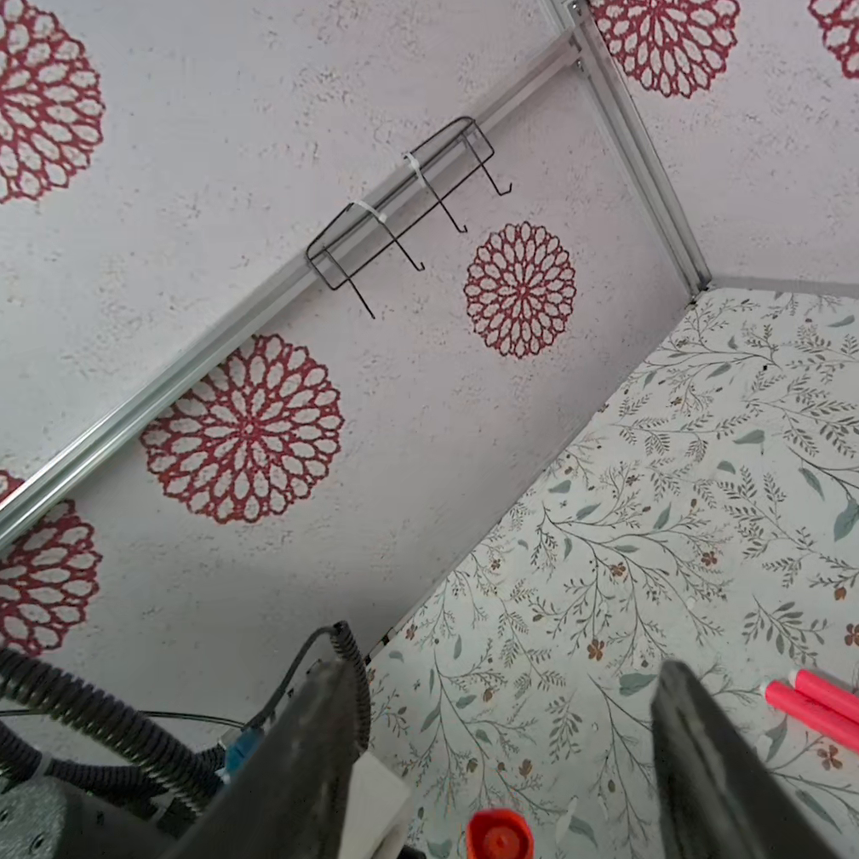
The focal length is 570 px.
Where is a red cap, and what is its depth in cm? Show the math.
Location: (501, 833)
Edges: (467, 850), (533, 850)
Apparent span = 533 - 467 = 66 px
True span ≈ 1.6 cm
Depth = focal length * true span / apparent span = 570 * 1.6 / 66 = 13.8 cm
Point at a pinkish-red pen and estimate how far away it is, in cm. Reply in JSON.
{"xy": [818, 688], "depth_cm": 37.7}
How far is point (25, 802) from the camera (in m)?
0.199
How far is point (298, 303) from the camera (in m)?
0.644
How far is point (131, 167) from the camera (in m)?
0.554
